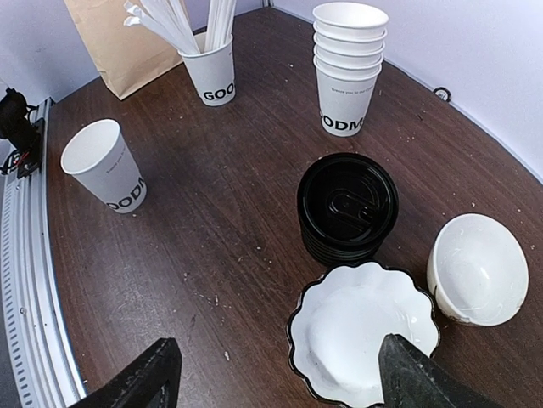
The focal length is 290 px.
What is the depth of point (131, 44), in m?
0.466
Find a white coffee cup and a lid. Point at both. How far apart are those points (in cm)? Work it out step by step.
White coffee cup: pixel (103, 142), depth ≈ 31.8 cm
Lid: pixel (348, 195), depth ≈ 26.2 cm
Difference across the image ≈ 29.7 cm
Depth difference = 31.8 − 26.2 = 5.6 cm
Straight-line distance = √(difference across the image² + depth difference²) = √(29.7² + 5.6²) = 30.2 cm
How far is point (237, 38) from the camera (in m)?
0.621
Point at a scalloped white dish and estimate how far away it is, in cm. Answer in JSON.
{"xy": [348, 310], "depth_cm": 26.5}
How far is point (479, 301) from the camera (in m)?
0.246
